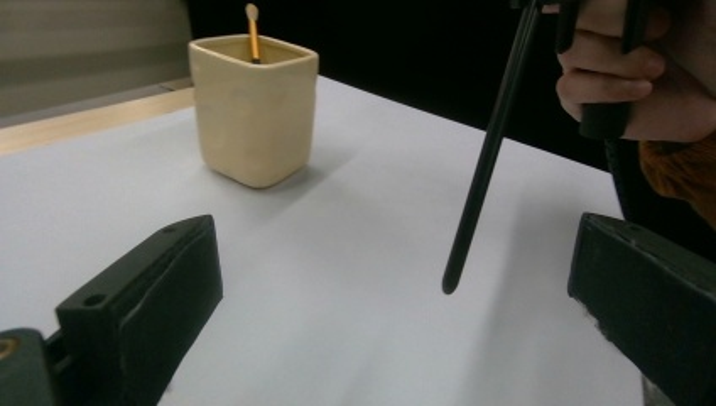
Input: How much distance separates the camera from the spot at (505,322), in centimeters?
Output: 24.4
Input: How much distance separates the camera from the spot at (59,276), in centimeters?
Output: 22.0
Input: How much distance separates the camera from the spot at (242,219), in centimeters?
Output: 29.0
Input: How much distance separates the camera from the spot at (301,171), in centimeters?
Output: 36.3
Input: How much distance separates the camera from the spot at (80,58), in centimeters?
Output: 126.4
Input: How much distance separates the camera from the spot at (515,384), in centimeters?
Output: 20.6
